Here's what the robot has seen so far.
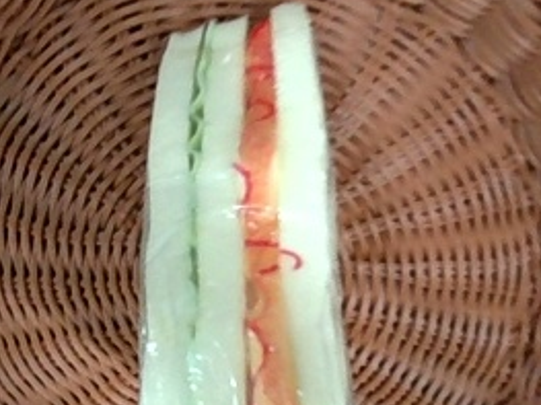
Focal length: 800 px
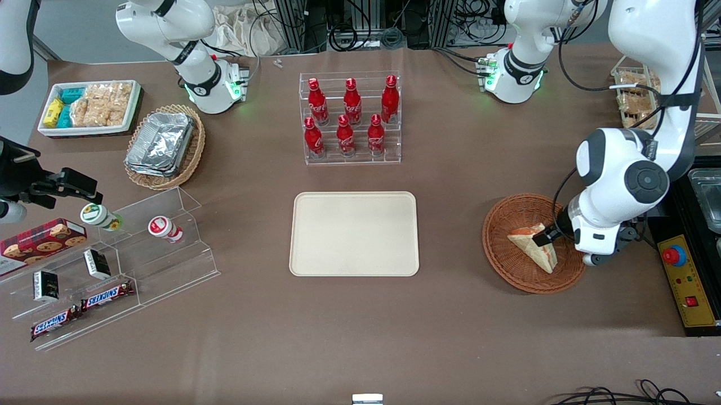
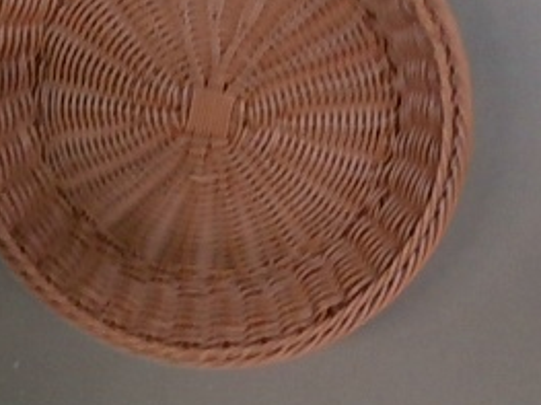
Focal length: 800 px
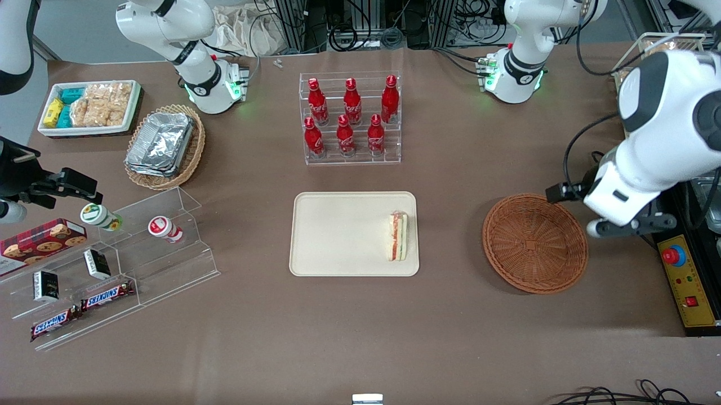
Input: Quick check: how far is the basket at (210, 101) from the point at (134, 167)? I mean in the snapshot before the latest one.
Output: Best guess: 6.3 cm.
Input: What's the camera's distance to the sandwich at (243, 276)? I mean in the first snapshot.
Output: It's 20.4 cm away.
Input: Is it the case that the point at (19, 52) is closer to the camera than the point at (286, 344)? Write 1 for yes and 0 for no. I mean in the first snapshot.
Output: 0
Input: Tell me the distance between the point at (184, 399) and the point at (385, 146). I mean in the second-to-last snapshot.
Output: Somewhere around 22.4 cm.
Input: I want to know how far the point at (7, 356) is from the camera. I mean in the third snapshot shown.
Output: Estimated at 55.0 cm.
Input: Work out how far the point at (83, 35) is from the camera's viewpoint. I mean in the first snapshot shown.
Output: 27.2 cm.
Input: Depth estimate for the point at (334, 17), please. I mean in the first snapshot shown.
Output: Around 26.4 cm.
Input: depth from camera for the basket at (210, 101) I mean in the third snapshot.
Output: Close to 47.5 cm.
